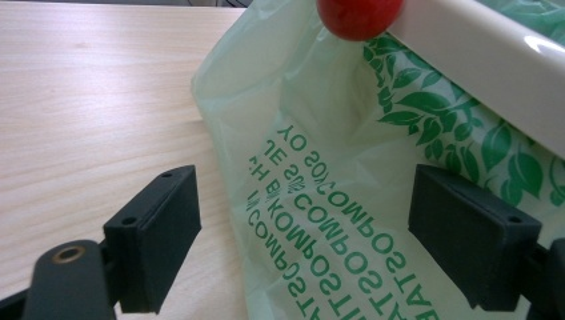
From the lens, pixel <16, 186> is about 164 mm away.
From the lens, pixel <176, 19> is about 333 mm away.
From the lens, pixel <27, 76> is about 219 mm away.
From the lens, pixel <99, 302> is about 48 mm away.
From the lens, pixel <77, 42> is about 261 mm away.
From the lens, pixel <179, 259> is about 85 mm away.
